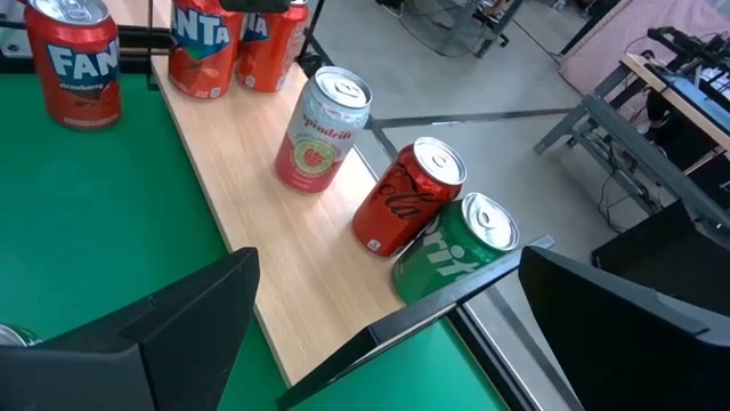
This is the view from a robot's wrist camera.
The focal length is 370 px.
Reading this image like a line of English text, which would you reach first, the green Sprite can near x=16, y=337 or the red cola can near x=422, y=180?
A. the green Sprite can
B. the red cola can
A. the green Sprite can
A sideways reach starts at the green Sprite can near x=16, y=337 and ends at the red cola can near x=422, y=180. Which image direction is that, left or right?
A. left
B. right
B. right
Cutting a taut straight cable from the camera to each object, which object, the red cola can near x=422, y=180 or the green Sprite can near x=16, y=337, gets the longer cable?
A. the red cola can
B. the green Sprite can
A. the red cola can
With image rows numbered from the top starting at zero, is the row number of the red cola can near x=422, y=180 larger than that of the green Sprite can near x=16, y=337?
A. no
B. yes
A. no
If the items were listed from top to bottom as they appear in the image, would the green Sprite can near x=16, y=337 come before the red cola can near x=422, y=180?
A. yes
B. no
B. no
